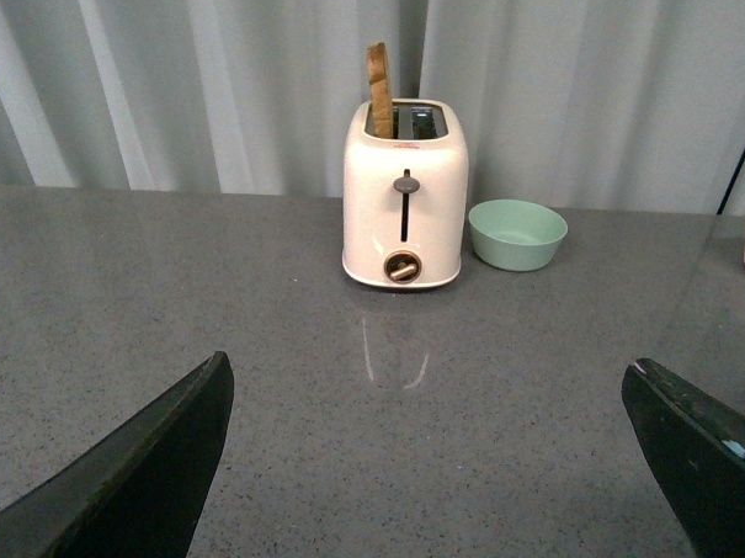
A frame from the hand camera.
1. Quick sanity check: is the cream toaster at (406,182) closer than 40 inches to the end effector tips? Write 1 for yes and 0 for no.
1
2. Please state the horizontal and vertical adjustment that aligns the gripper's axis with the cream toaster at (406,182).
right: 0.6 inches, down: 3.5 inches
